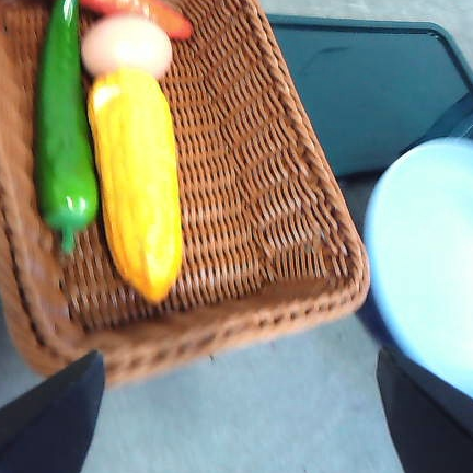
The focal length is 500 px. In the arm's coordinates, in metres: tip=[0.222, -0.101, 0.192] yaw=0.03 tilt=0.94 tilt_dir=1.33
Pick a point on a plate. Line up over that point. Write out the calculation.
Plate: pixel (464, 275)
Going straight down, the gripper lands at: (130, 458)
Offset right in the image ~ 0.256 m
Offset up in the image ~ 0.149 m
Image right, in the arm's axes = (cos(yaw), sin(yaw)) = (cos(0.03), sin(0.03)) = (1.000, 0.030)
Image up, in the arm's axes = (-sin(yaw), cos(yaw)) = (-0.030, 1.000)
Move = offset right * image right + offset up * image up = 0.256 * (1.000, 0.030) + 0.149 * (-0.030, 1.000) = (0.252, 0.157) m
New position = tip + move = (0.222, -0.101) + (0.252, 0.157) = (0.474, 0.056) m
Length of the move = sqrt(0.252**2 + 0.157**2) = 0.297 m
Lined up already (within 0.02 m)? 0.297 >= 0.02, so no
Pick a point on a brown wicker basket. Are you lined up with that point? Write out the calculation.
Brown wicker basket: pixel (256, 199)
Going straight down, the gripper lands at: (130, 458)
Offset right in the image ~ 0.062 m
Offset up in the image ~ 0.162 m
Image right, in the arm's axes = (cos(yaw), sin(yaw)) = (cos(0.03), sin(0.03)) = (1.000, 0.030)
Image up, in the arm's axes = (-sin(yaw), cos(yaw)) = (-0.030, 1.000)
Move = offset right * image right + offset up * image up = 0.062 * (1.000, 0.030) + 0.162 * (-0.030, 1.000) = (0.057, 0.164) m
New position = tip + move = (0.222, -0.101) + (0.057, 0.164) = (0.279, 0.063) m
Length of the move = sqrt(0.057**2 + 0.164**2) = 0.174 m
Lined up (within 0.02 m)? 0.174 >= 0.02, so no
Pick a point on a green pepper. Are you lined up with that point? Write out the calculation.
Green pepper: pixel (62, 122)
Going straight down, the gripper lands at: (130, 458)
Offset right in the image ~ -0.067 m
Offset up in the image ~ 0.165 m
Image right, in the arm's axes = (cos(yaw), sin(yaw)) = (cos(0.03), sin(0.03)) = (1.000, 0.030)
Image up, in the arm's axes = (-sin(yaw), cos(yaw)) = (-0.030, 1.000)
Move = offset right * image right + offset up * image up = -0.067 * (1.000, 0.030) + 0.165 * (-0.030, 1.000) = (-0.072, 0.163) m
New position = tip + move = (0.222, -0.101) + (-0.072, 0.163) = (0.150, 0.062) m
Length of the move = sqrt((-0.072)**2 + 0.163**2) = 0.178 m
Lined up (within 0.02 m)? 0.178 >= 0.02, so no
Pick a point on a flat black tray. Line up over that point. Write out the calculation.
Flat black tray: pixel (367, 90)
Going straight down, the gripper lands at: (130, 458)
Offset right in the image ~ 0.180 m
Offset up in the image ~ 0.323 m
Image right, in the arm's axes = (cos(yaw), sin(yaw)) = (cos(0.03), sin(0.03)) = (1.000, 0.030)
Image up, in the arm's axes = (-sin(yaw), cos(yaw)) = (-0.030, 1.000)
Move = offset right * image right + offset up * image up = 0.180 * (1.000, 0.030) + 0.323 * (-0.030, 1.000) = (0.170, 0.328) m
New position = tip + move = (0.222, -0.101) + (0.170, 0.328) = (0.392, 0.227) m
Length of the move = sqrt(0.170**2 + 0.328**2) = 0.369 m
Lined up already (within 0.02 m)? 0.369 >= 0.02, so no
